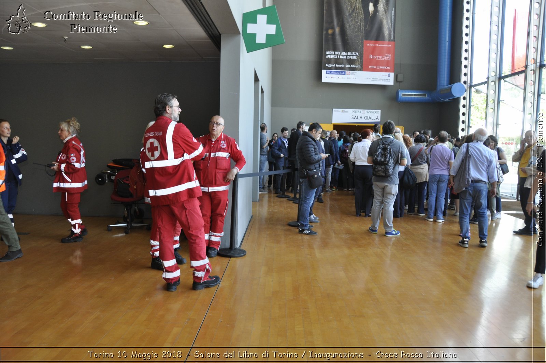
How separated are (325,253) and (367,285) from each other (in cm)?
111

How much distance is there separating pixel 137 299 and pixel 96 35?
125 inches

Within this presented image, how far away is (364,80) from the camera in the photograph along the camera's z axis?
1300 centimetres

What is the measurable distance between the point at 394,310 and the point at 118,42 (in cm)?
445

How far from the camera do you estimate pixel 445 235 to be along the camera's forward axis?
584 cm

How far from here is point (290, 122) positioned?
13367mm

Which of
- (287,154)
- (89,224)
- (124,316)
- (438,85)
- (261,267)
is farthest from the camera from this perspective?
(438,85)

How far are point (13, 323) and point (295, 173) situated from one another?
23.3ft

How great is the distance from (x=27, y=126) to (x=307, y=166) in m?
4.61

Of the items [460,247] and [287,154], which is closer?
[460,247]

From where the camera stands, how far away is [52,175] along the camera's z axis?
241 inches

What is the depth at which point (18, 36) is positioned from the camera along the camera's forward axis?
15.6ft

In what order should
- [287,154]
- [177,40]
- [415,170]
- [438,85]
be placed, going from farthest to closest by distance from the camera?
[438,85]
[287,154]
[415,170]
[177,40]

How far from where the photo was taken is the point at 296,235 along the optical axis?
5.63 m

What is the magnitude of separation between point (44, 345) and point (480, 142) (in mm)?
4972

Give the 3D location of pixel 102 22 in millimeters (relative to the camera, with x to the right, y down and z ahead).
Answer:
(-1814, -1685, 4277)

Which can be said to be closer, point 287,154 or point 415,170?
point 415,170

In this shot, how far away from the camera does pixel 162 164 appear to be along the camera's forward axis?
320 cm

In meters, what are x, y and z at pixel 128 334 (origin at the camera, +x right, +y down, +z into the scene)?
(-0.95, 1.00, 2.64)

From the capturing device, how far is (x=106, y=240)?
5137mm

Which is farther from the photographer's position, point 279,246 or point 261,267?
point 279,246

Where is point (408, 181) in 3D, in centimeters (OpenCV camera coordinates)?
(234, 1, 698)

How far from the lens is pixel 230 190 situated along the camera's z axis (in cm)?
491
